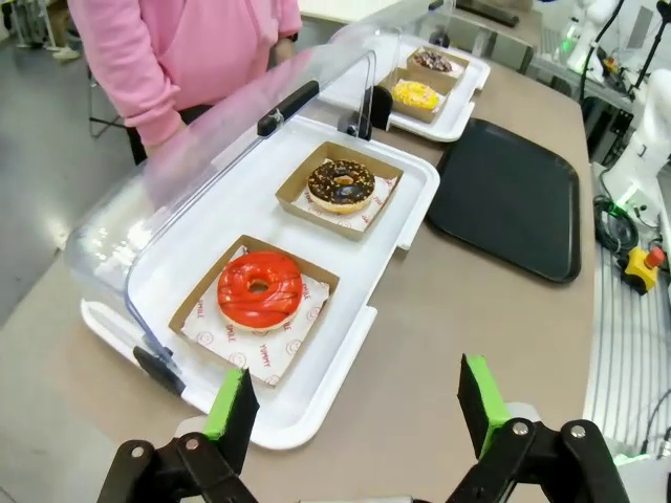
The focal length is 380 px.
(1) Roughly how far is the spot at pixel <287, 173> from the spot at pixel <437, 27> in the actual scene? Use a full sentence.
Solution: A string stretched from the spot at pixel <287, 173> to the spot at pixel <437, 27> would measure 0.629 m.
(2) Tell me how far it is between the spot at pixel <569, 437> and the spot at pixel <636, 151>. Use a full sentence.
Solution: The spot at pixel <569, 437> and the spot at pixel <636, 151> are 0.986 m apart.
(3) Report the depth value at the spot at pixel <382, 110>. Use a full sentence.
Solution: The camera is separated from the spot at pixel <382, 110> by 0.599 m.
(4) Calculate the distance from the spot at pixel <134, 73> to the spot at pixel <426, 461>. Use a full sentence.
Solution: A straight line from the spot at pixel <134, 73> to the spot at pixel <426, 461> would be 0.649 m long.
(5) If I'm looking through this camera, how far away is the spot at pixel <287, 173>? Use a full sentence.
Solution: From the lens, the spot at pixel <287, 173> is about 0.551 m away.
